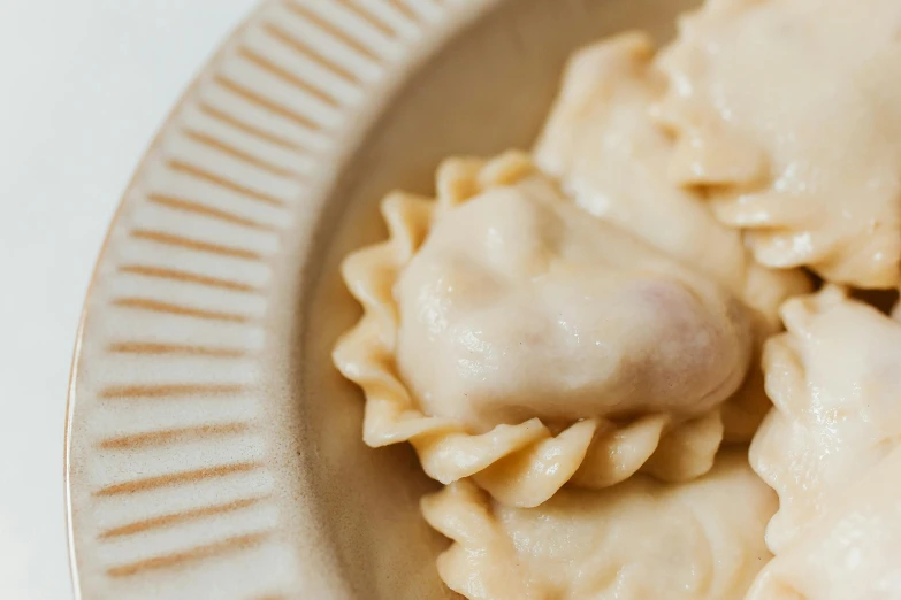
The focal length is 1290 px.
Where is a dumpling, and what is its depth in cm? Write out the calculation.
Location: (534, 339)
Edges: (344, 274), (720, 401)
Span in the image = sqrt((720 - 344)**2 + (401 - 274)**2) = 397 px
Real span ~ 6.6 cm
Distance from the camera = focal length * real span / span in the image = 1290 * 6.6 / 397 = 21.4 cm
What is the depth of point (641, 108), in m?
0.254
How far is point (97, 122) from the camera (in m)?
0.281
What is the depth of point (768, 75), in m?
0.238
